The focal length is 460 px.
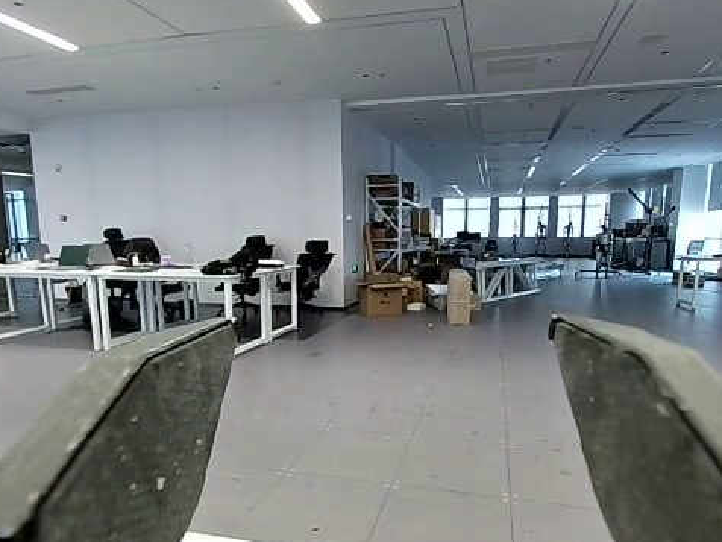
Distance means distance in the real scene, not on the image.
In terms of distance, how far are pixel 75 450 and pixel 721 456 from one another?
0.077 metres

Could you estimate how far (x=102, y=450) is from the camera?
0.062 meters

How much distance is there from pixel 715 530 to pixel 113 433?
0.076 m

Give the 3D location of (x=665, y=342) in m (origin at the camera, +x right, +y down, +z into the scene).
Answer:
(0.048, 0.011, 0.069)

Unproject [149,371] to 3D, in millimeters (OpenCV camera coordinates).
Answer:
(-32, 16, 73)

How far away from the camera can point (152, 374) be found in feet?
0.243

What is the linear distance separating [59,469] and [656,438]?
77 mm

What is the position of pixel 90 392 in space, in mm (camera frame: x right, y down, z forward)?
(-38, 17, 67)

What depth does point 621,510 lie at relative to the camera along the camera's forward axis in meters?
0.069

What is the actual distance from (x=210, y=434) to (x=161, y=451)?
1.7cm

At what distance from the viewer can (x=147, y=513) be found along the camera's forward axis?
7.0 centimetres

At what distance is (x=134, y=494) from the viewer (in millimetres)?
68

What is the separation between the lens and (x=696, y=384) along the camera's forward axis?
0.059 m

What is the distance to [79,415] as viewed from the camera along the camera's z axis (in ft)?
0.207

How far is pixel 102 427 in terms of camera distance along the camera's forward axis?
2.46 inches

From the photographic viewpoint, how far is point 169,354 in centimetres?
7.9
